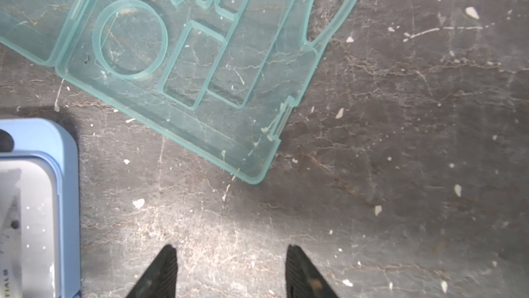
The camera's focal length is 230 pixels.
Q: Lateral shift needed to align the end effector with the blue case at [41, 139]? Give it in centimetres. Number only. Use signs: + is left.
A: +11.9
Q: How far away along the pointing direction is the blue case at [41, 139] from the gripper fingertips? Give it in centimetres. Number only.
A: 5.8
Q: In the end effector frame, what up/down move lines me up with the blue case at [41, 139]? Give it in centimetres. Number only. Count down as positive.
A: -1.8
